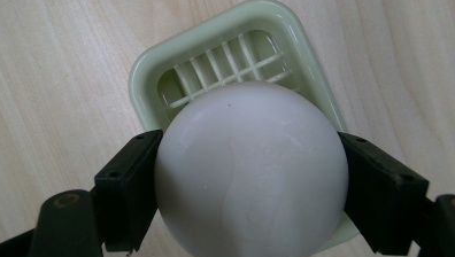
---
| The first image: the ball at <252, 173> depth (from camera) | 73 millimeters |
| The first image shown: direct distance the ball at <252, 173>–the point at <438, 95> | 138 millimeters |
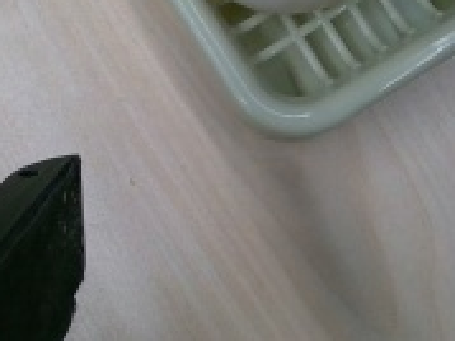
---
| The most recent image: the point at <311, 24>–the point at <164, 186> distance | 68 millimeters |
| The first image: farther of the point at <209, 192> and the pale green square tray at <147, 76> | the pale green square tray at <147, 76> |
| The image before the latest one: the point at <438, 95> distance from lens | 145 millimeters |
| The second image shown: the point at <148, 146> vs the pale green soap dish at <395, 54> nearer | the pale green soap dish at <395, 54> |
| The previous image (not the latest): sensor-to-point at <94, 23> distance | 142 millimeters |
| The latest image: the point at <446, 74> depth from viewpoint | 171 millimeters |
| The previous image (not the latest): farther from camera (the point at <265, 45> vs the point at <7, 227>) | the point at <7, 227> |
